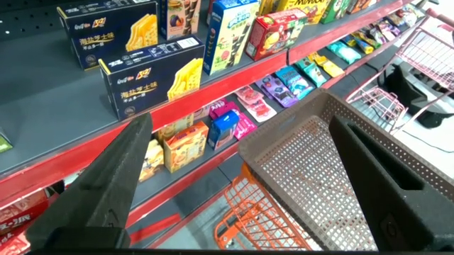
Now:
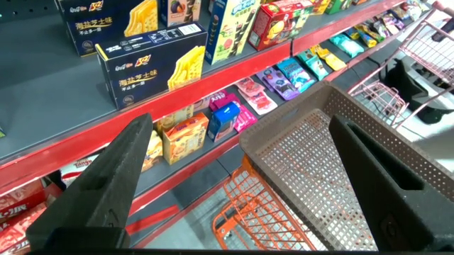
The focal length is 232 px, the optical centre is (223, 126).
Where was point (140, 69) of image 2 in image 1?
[141, 82]
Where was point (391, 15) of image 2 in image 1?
[387, 22]
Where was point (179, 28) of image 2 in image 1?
[178, 42]
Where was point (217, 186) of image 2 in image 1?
[218, 194]
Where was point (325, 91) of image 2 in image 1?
[322, 98]
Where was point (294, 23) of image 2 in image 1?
[288, 33]
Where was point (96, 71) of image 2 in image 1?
[99, 84]
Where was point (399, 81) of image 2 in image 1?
[398, 86]
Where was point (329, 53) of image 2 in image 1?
[327, 60]
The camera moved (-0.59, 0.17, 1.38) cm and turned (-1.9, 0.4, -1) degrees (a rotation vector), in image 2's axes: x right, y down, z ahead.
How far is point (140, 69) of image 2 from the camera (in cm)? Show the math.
Match in image 1: (141, 82)
Lens distortion: small
With the camera's turn undone = (141, 82) rotated by (1.9, -0.4, 1) degrees = (139, 72)
Shift in y = 72 - 69 = 3 px, too small to triangulate
Depth: about 34.7 cm
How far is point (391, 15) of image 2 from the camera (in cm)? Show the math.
Match in image 1: (387, 22)
Lens distortion: small
With the camera's turn undone = (387, 22) rotated by (1.9, -0.4, 1) degrees = (389, 16)
Shift in x = 389 - 391 = -2 px, too small to triangulate
Depth: about 177.7 cm
